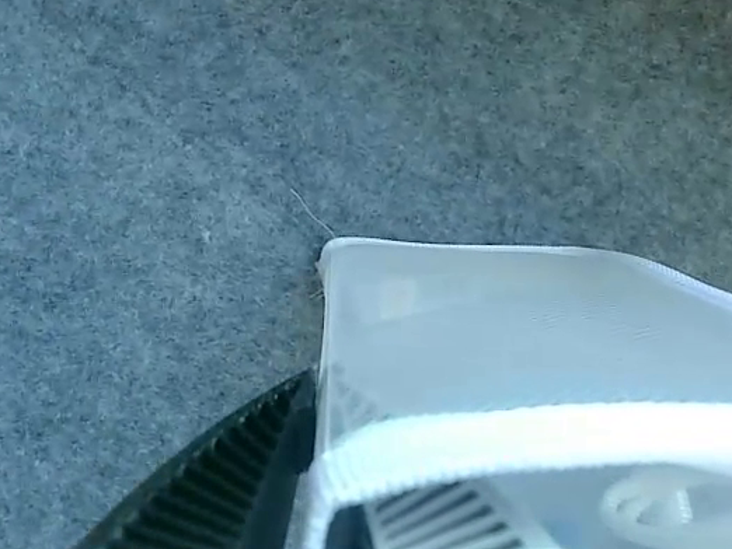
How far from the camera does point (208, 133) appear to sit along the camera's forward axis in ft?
0.939

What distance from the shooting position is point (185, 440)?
0.857 feet

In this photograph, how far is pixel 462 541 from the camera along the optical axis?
8.3cm

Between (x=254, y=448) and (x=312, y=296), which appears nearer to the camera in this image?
(x=254, y=448)

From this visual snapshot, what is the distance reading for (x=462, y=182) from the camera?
0.296 metres

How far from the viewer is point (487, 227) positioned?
0.294m

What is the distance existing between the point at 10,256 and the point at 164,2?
135 mm

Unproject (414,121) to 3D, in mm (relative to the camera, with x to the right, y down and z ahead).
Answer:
(22, -71, 299)

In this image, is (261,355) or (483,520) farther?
(261,355)

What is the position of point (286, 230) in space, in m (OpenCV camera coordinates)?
(-0.035, -0.020, 0.283)

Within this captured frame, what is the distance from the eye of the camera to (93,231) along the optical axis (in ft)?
0.895

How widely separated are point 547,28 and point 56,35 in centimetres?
22.9

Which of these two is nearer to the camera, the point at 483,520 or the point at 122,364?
the point at 483,520

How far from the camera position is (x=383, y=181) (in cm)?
29.2

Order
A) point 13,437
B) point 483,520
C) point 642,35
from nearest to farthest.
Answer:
point 483,520, point 13,437, point 642,35

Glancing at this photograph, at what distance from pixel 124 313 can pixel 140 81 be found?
10.5 centimetres

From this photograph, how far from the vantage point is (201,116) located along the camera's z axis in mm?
287

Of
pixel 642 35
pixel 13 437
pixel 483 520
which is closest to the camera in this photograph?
pixel 483 520

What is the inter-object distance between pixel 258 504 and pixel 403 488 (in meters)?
0.022

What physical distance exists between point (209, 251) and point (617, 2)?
0.233 metres

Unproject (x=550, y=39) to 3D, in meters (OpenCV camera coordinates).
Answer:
(0.088, -0.113, 0.314)

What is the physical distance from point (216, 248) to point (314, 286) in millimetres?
46

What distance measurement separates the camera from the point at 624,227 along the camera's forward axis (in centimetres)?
30.2
